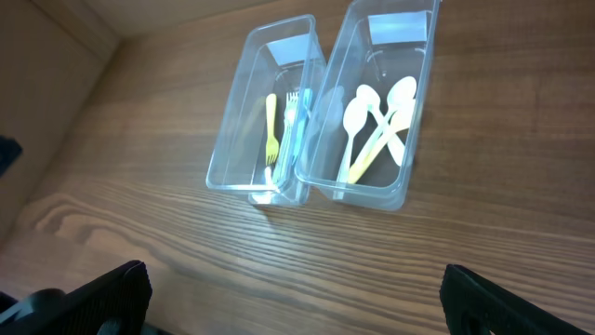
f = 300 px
Is the gripper going to be short of the white spoon at (x=366, y=93) even after moving 20 inches in the direction it points?
Options: Yes | No
Answer:
No
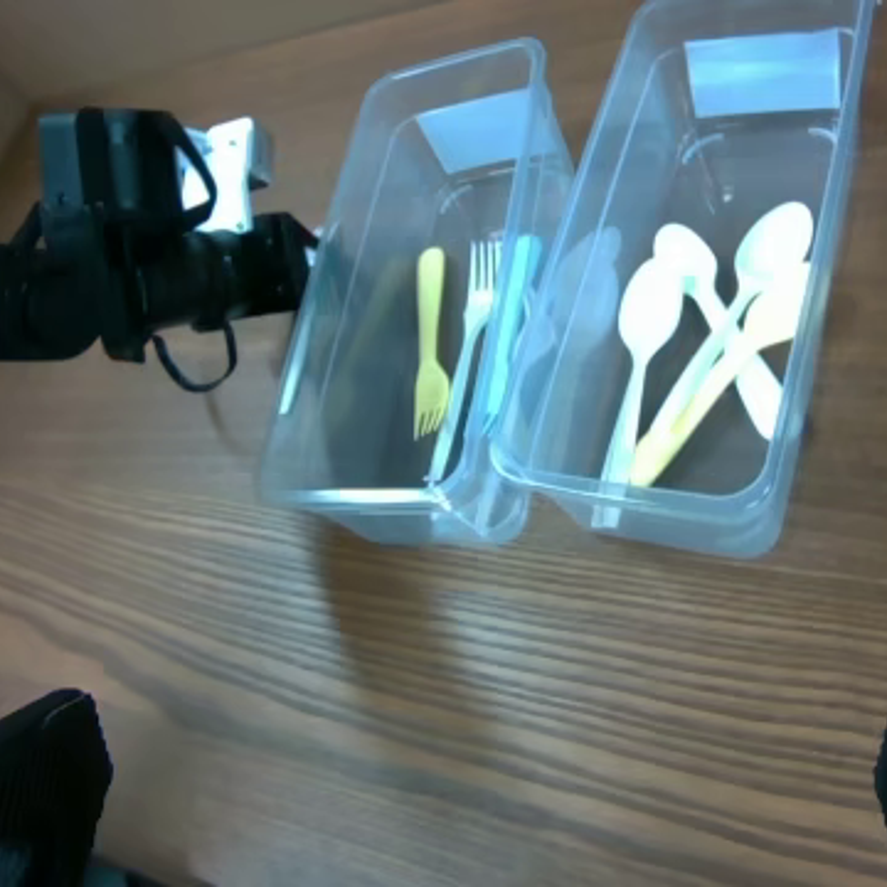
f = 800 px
Is the gripper going to be short of the white spoon at (x=681, y=247) even after moving 38 inches in the direction it points?
Options: No | Yes
Answer:
No
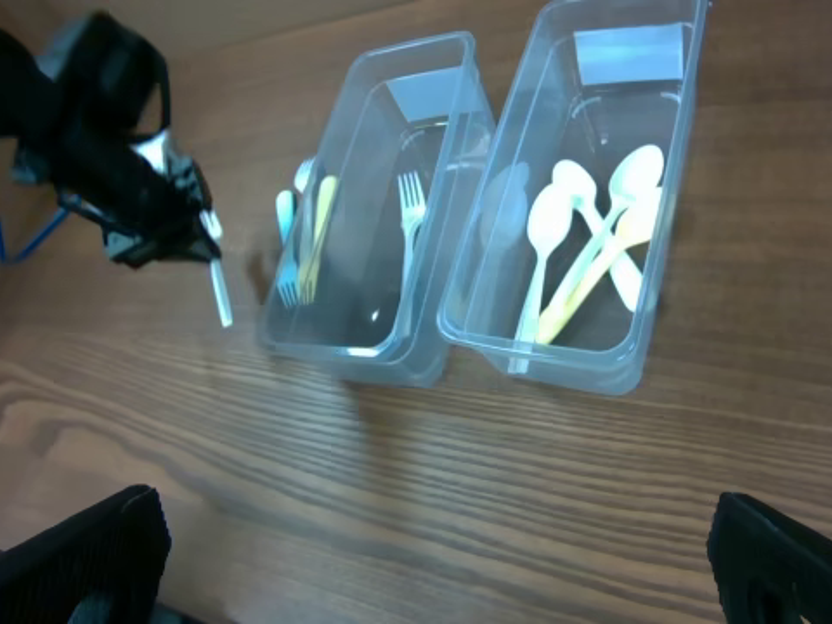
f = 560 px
Is the gripper going to be short of the white spoon at (x=552, y=210) even after moving 33 inches in the direction it points?
Options: Yes | No
Answer:
No
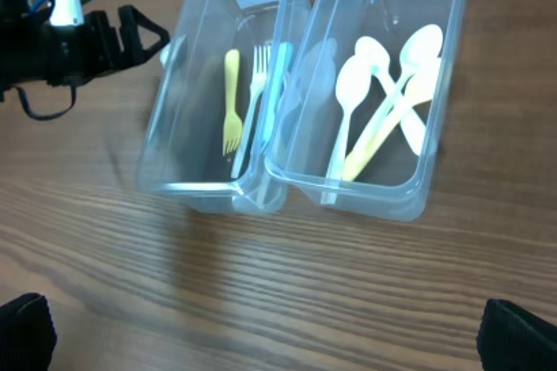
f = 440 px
Is the gripper going to be short of the white spoon at (x=370, y=49) even after moving 10 inches in the direction it points?
Options: Yes | No
Answer:
Yes
